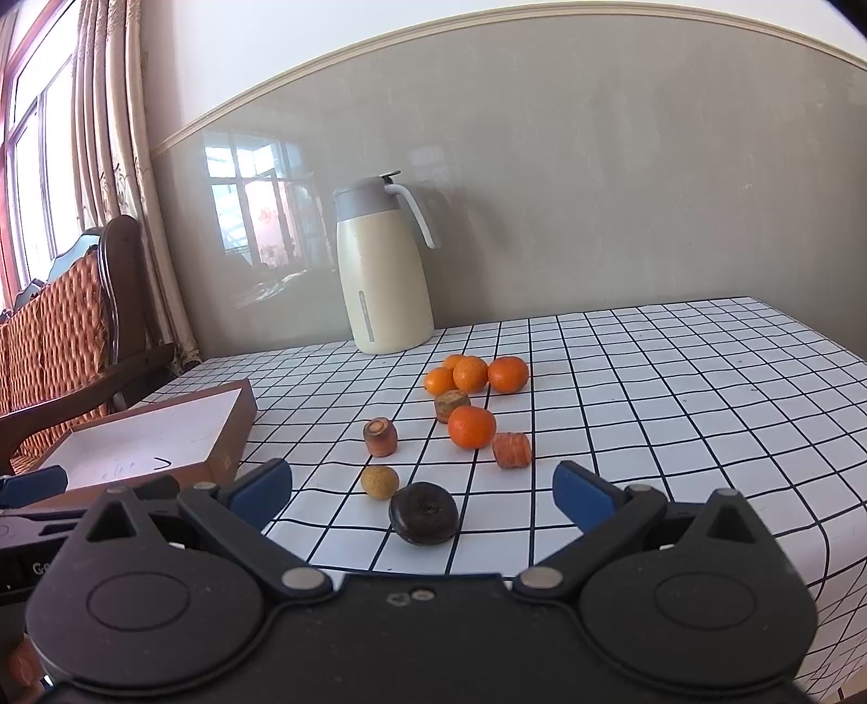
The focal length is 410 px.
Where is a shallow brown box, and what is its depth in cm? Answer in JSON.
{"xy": [191, 438], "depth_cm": 44.3}
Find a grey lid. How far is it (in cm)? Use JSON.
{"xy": [366, 196], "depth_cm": 55.4}
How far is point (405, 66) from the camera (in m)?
0.575
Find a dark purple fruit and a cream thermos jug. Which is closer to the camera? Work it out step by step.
Dark purple fruit: pixel (422, 512), depth ≈ 23.2 cm
Cream thermos jug: pixel (383, 282), depth ≈ 58.5 cm
Comparison: 23.2 < 58.5
Answer: dark purple fruit
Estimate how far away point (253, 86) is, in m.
0.641
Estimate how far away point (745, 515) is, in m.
0.063
